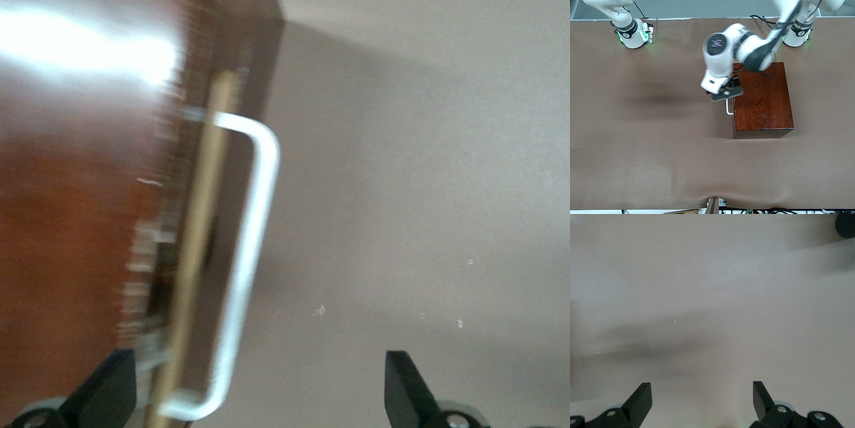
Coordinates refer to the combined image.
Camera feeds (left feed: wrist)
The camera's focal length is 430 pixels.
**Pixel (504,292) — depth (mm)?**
356mm.

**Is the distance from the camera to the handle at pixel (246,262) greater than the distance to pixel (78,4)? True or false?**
True.

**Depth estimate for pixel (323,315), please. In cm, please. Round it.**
38cm.

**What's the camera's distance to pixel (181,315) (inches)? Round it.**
8in.

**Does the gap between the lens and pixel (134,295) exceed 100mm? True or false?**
True.

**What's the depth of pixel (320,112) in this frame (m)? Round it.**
0.35m.

